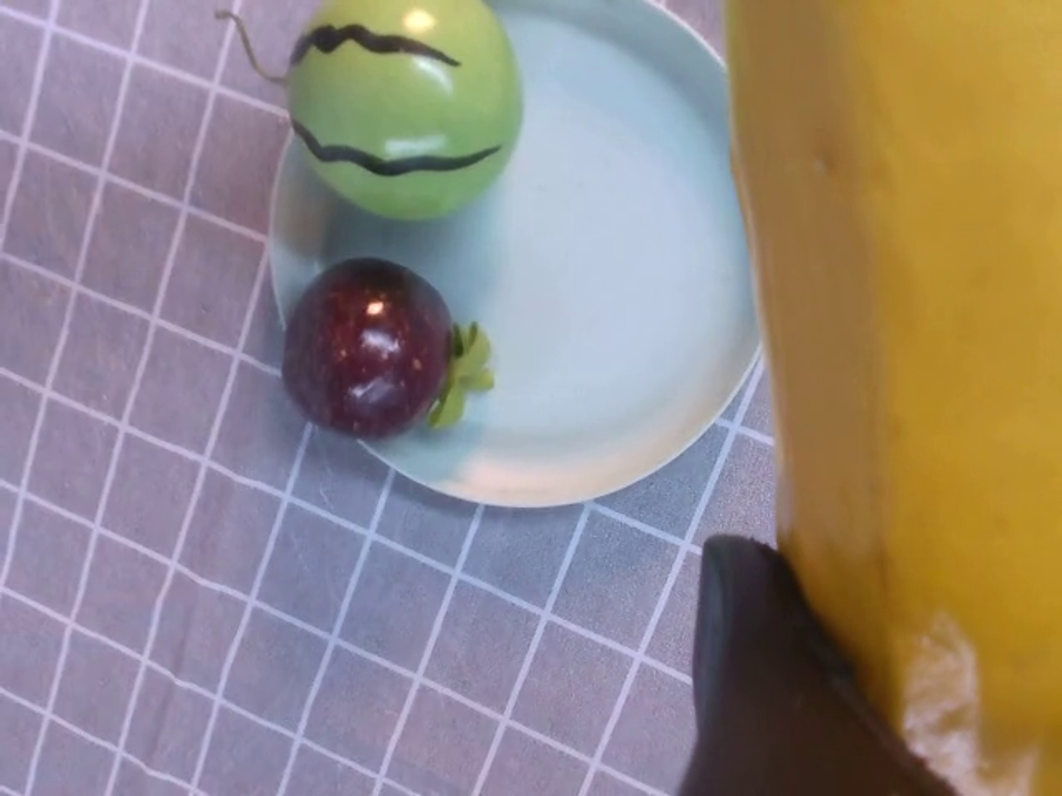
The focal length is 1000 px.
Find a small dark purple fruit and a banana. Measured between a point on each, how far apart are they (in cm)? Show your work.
Small dark purple fruit: at (364, 344), depth ~ 32.9 cm
Banana: at (896, 297), depth ~ 8.0 cm
Gap in the image plane ~ 8.3 cm
Depth gap = 32.9 - 8.0 = 24.9 cm
Distance = sqrt(gap in the image plane**2 + depth gap**2) = sqrt(8.3**2 + 24.9**2) = 26.2 cm
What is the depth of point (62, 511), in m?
0.440
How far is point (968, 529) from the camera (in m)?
0.082
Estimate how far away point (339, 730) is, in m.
0.420
